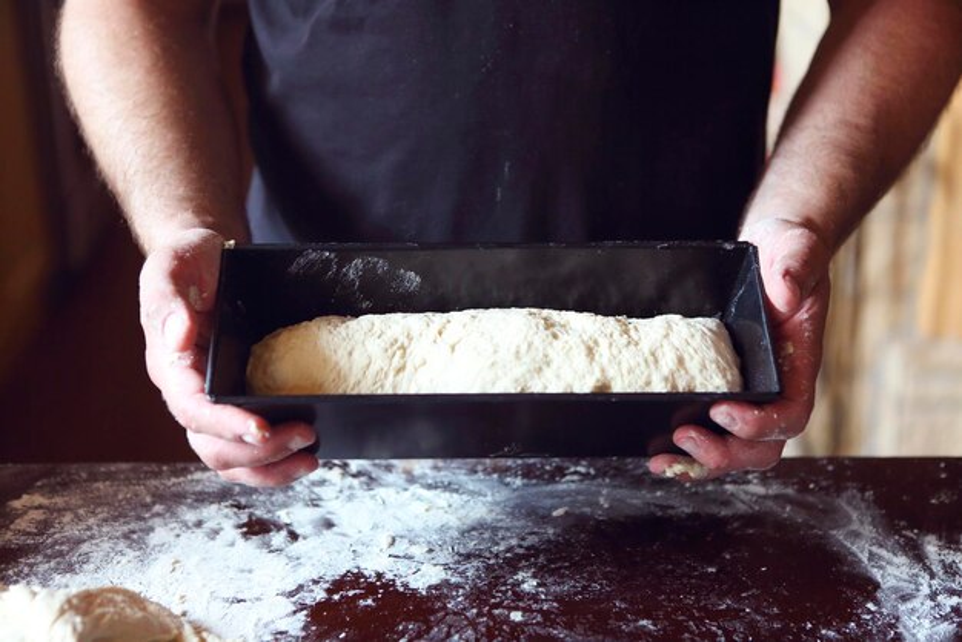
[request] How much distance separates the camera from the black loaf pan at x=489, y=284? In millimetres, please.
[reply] I'd say 875 millimetres.
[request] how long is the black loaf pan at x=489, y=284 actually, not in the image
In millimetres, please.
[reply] Best guess, 297 millimetres.
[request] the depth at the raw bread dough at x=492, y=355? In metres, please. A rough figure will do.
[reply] It's about 0.83 metres away.
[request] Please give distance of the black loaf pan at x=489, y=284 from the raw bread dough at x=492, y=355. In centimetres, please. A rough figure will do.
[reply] Around 6 centimetres, point to point.
